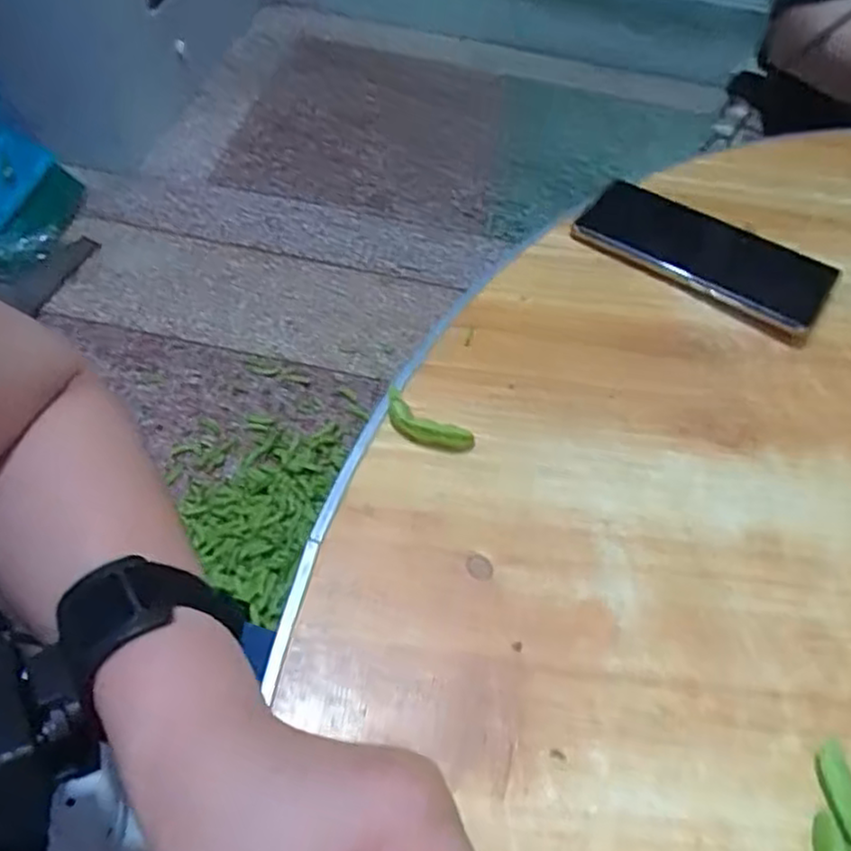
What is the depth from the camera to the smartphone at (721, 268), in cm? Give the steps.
Edge pixels: (587, 207), (822, 306)
Actual span parallel to the image plane ≈ 16.7 cm
Span in the image = √((822 - 587)² + (306 - 207)²) = 255 px
Focal length ≈ 690 px
Distance from the camera = focal length × actual span / span in the image = 690 × 16.7 / 255 = 45.2 cm
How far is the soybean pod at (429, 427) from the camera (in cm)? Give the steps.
Edge pixels: (388, 397), (474, 447)
Actual span parallel to the image plane ≈ 5.2 cm
Span in the image = √((474 - 388)² + (447 - 397)²) = 99 px
Distance from the camera = focal length × actual span / span in the image = 690 × 5.2 / 99 = 36.2 cm
